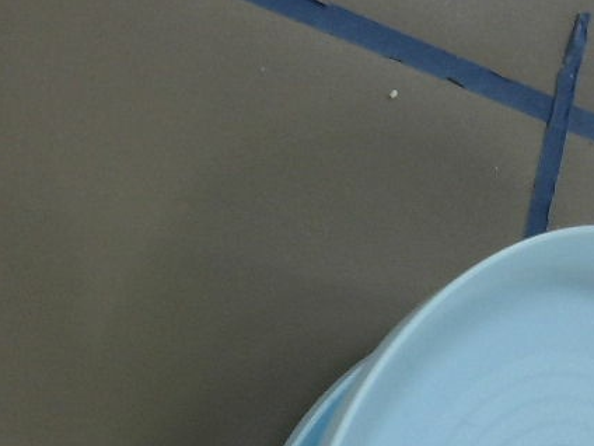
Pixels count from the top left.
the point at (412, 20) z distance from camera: 9.2 inches
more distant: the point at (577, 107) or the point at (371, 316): The point at (577, 107)
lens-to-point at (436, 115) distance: 9.4 inches
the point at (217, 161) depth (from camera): 8.2 inches
